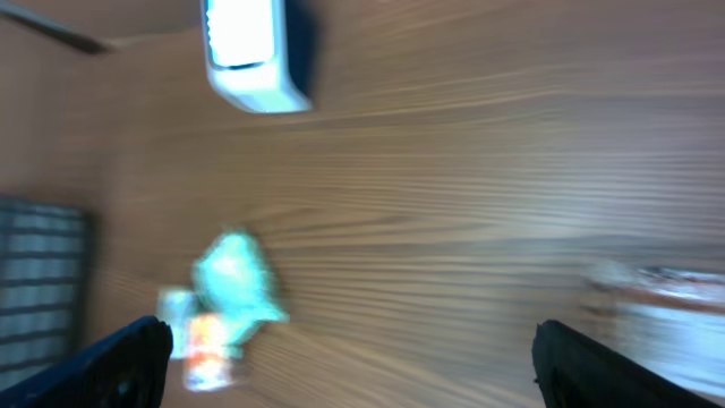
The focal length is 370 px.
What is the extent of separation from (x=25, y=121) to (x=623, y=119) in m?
1.045

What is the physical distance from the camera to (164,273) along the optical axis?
1.651 feet

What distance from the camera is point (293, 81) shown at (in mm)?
362

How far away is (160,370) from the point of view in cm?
8.8

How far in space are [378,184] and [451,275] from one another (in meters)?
0.106

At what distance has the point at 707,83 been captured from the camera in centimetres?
22.8

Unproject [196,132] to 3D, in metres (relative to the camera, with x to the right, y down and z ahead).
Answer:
(-0.226, -0.098, 0.508)

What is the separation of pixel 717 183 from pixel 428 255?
18.9 cm

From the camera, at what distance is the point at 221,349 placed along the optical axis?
383 millimetres

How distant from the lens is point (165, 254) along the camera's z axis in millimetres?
508

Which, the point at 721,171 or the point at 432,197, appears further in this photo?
the point at 432,197

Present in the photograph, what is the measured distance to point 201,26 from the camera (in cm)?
53.8

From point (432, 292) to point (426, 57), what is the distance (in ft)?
0.686

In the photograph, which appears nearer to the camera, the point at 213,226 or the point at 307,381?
the point at 307,381

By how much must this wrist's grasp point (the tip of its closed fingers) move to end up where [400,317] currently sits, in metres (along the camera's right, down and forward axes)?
(0.035, 0.064, 0.219)

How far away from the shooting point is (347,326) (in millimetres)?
341

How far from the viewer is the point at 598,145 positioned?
0.254 m

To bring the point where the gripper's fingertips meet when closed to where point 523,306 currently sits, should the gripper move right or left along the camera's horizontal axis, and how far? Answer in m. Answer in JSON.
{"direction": "right", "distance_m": 0.120}

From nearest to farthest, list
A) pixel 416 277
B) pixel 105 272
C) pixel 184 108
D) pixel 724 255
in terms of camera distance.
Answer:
1. pixel 724 255
2. pixel 416 277
3. pixel 184 108
4. pixel 105 272

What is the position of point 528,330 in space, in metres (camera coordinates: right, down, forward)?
(0.121, 0.091, 0.261)

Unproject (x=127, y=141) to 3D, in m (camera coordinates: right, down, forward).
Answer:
(-0.387, -0.103, 0.610)

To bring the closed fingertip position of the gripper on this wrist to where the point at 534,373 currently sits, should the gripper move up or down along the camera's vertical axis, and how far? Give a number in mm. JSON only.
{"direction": "down", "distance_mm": 85}

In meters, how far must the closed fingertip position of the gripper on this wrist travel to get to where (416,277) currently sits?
0.224

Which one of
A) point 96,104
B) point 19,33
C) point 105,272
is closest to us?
point 105,272

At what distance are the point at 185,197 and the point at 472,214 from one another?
38.9 cm

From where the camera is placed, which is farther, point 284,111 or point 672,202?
point 284,111

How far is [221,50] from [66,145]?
1.926 feet
